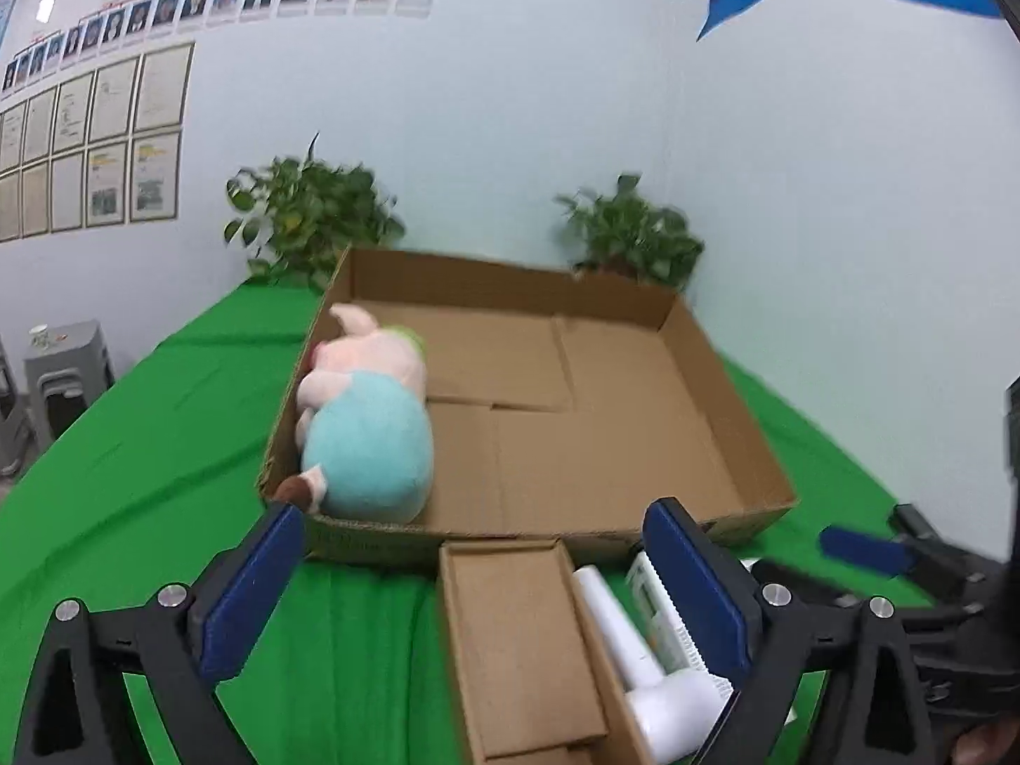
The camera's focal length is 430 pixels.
> One person says the cardboard insert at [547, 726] is left of the plush pig in the camera view; another says right. Which word did the mistaken person use: left or right?
left
> After turning the printed photo 180 degrees, which side of the cardboard insert is the plush pig on, left or right?
right
> Comparing closeness to the camera, which of these claims is a mistake: the cardboard insert is nearer or the plush pig is nearer?
the plush pig is nearer
> At a constant speed, which of the plush pig or the cardboard insert would the camera reach later if heading straight for it?
the plush pig
